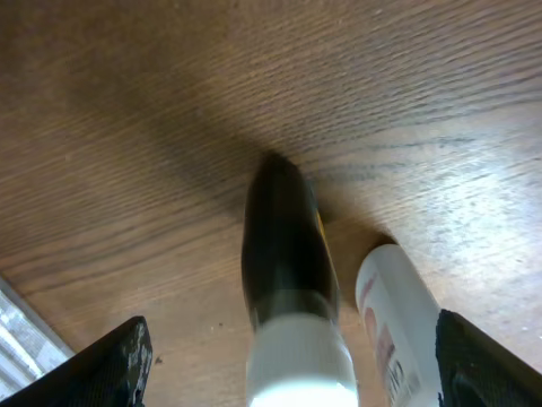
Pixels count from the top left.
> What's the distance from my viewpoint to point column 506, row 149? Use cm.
17.8
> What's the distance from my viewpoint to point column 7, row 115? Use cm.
16.8
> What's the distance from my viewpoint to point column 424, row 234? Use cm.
20.1
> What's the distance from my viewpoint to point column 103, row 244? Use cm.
20.2
